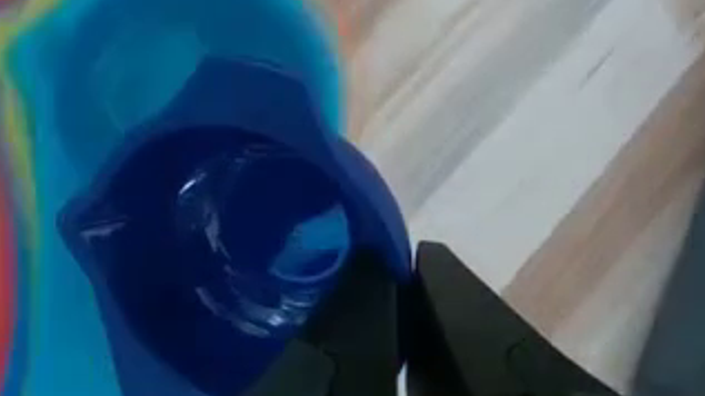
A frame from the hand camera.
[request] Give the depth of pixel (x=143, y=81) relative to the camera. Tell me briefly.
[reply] About 14.2 cm.
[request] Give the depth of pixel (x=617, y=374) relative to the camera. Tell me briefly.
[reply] About 28.1 cm.
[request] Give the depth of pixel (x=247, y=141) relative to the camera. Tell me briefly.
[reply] About 11.9 cm.
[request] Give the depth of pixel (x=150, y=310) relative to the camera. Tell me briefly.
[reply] About 12.1 cm.
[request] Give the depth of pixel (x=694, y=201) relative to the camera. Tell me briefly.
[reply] About 29.7 cm.
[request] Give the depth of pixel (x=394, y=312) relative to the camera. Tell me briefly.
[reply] About 8.0 cm.
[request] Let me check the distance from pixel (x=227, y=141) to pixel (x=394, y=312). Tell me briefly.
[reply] About 5.2 cm.
